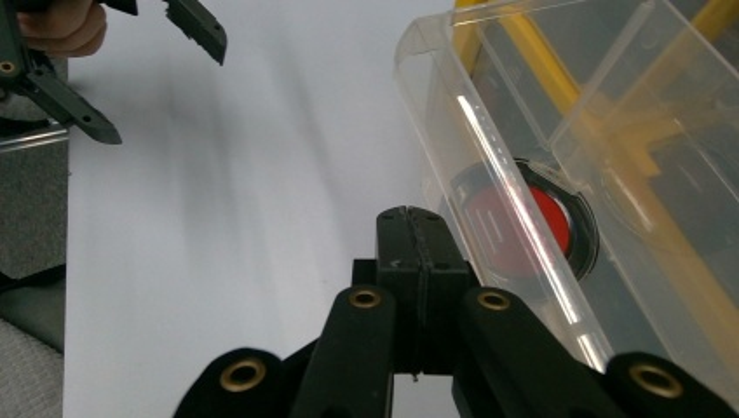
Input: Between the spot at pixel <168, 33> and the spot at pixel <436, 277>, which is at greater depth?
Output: the spot at pixel <168, 33>
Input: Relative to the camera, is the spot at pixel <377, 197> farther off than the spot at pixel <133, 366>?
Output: yep
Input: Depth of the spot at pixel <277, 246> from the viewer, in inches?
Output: around 10.9 in
